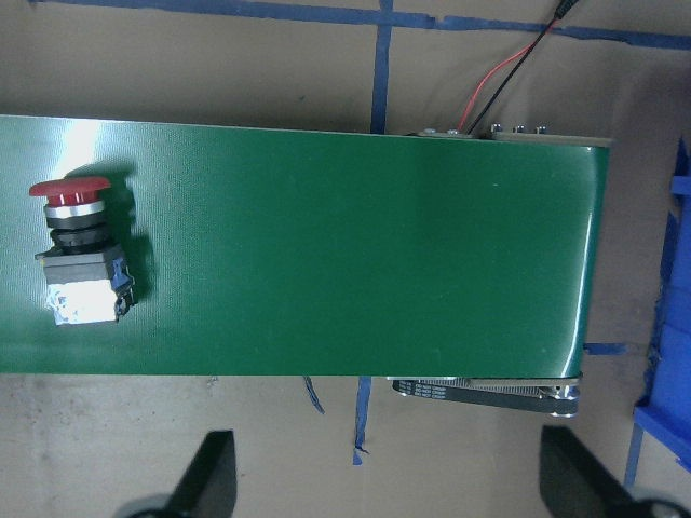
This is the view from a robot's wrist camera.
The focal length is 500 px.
1. whats the distance to the red button at column 68, row 191 from the gripper fingers
(in centimeters)
21.3 centimeters from the fingertips.
